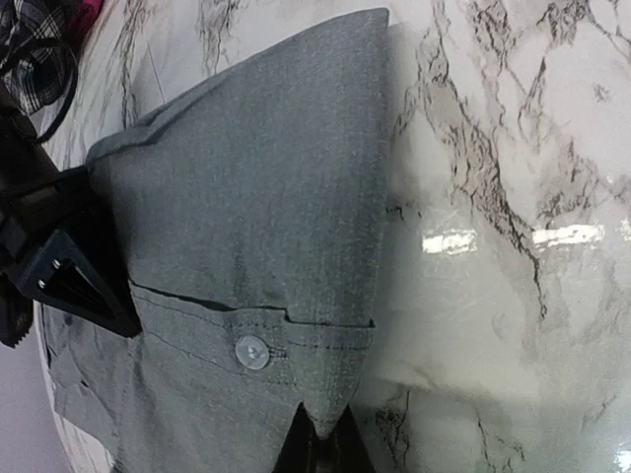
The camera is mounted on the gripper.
Which is closer to the camera if you compare the spot at column 112, row 384 and the spot at column 431, row 362? Answer in JSON. Answer: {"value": "spot at column 431, row 362"}
please estimate depth for the spot at column 575, row 135
Give it in millimetres. Answer in JSON. Answer: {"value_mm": 79}
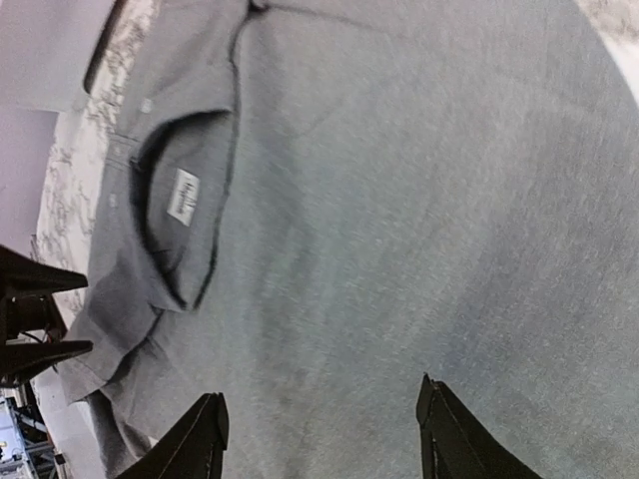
Which is closer to the camera if you compare the spot at column 116, row 360 and the spot at column 516, row 170? Answer in JSON. Answer: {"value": "spot at column 516, row 170"}
please estimate depth for the spot at column 561, row 225
Give it in millimetres. Answer in JSON. Answer: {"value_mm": 108}
